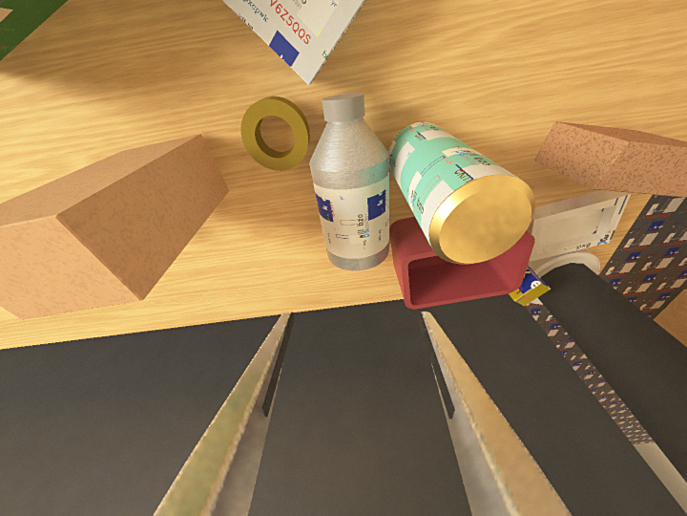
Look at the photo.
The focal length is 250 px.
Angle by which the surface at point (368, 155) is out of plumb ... 44°
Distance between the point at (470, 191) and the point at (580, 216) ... 10 in
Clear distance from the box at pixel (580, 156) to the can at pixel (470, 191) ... 4 in
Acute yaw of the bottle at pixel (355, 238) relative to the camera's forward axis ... 4°
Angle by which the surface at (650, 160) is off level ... 0°
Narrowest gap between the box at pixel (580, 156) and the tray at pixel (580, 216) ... 1 in
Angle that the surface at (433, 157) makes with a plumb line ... 0°
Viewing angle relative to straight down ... 38°
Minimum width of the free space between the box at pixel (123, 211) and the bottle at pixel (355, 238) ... 3 in
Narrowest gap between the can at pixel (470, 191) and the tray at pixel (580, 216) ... 5 in
